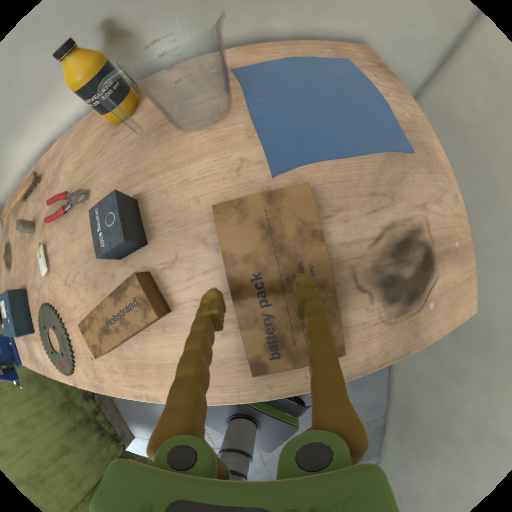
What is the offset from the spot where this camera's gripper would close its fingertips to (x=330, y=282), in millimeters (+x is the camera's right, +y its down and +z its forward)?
(75, -6, 29)

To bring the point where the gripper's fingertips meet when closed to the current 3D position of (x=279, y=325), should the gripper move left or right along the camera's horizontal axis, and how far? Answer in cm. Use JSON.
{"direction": "right", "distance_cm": 2.2}

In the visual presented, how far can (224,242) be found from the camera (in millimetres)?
209

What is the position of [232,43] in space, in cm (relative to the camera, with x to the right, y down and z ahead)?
(-4.8, -43.6, 24.3)

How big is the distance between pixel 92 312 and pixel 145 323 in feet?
0.328

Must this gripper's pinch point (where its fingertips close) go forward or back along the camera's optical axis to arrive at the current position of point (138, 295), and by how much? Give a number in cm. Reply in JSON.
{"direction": "forward", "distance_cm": 3.1}

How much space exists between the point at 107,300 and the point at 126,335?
5.1 cm

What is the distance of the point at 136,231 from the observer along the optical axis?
22.0 cm

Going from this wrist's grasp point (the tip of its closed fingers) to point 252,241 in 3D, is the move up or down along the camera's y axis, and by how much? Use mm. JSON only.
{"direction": "up", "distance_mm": 49}

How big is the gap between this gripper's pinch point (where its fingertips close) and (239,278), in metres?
0.042

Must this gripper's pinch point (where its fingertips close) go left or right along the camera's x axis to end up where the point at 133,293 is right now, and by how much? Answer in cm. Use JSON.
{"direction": "left", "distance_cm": 14.6}

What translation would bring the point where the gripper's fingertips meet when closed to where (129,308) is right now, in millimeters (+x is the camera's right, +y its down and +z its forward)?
(-154, 29, 32)

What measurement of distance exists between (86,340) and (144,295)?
15.3cm

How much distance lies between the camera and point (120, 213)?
0.195 meters

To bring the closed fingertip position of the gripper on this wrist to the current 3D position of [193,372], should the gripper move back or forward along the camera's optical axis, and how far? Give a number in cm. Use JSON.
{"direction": "back", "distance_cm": 9.6}

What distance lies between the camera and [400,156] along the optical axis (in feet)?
0.714

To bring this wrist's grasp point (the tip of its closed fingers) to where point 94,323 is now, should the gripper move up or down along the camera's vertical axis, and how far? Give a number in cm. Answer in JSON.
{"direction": "down", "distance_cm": 6.1}

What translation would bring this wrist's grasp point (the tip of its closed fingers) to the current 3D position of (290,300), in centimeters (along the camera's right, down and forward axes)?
(3.3, 1.2, 3.1)

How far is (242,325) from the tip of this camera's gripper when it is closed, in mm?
55

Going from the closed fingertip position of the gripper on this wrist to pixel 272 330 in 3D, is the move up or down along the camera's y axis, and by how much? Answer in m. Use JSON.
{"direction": "down", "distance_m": 0.045}
